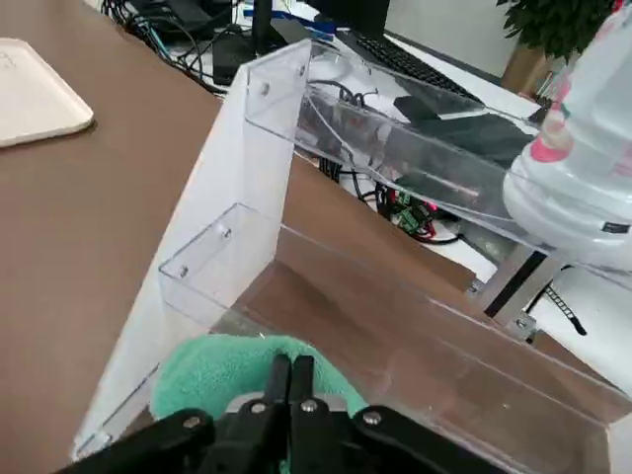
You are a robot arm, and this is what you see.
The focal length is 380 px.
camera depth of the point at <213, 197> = 23.6 centimeters
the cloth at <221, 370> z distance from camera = 15.2 centimeters
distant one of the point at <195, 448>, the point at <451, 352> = The point at <451, 352>
